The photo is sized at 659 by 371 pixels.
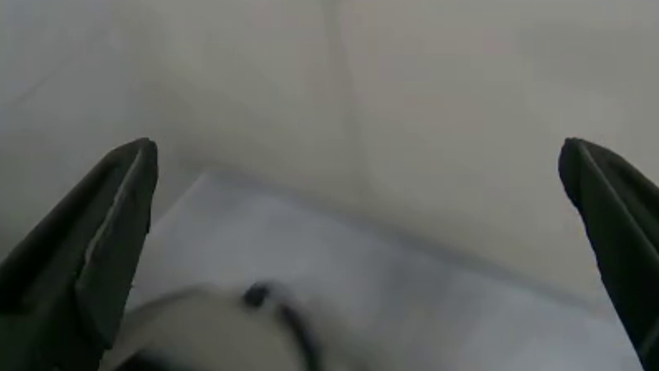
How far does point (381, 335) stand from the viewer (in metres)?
0.855

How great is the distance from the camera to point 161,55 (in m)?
0.848

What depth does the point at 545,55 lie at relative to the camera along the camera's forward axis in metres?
0.484

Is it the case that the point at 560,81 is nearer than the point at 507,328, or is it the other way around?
the point at 560,81

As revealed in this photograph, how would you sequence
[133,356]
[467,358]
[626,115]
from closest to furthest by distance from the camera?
1. [626,115]
2. [133,356]
3. [467,358]

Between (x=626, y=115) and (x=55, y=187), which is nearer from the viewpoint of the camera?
(x=626, y=115)

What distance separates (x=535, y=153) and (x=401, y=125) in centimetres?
16.1

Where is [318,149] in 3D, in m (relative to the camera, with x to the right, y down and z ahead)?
(-0.016, -0.054, 0.814)

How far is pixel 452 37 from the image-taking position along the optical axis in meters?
0.522

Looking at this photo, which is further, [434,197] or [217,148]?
[217,148]

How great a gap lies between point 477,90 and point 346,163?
282 millimetres

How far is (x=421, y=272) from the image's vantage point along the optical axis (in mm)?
904

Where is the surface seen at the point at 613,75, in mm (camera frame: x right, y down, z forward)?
(244, -95, 463)

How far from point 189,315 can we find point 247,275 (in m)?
0.310

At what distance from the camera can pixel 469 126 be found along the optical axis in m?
0.604

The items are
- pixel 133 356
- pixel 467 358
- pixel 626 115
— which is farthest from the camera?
pixel 467 358

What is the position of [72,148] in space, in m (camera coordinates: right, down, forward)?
(-0.422, -0.061, 0.878)

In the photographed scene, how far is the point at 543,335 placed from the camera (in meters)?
0.808

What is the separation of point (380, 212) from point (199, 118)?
358mm

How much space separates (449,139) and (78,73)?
0.584m

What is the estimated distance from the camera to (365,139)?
72.8cm

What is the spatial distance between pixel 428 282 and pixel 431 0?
0.515m

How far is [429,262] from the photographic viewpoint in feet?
2.993
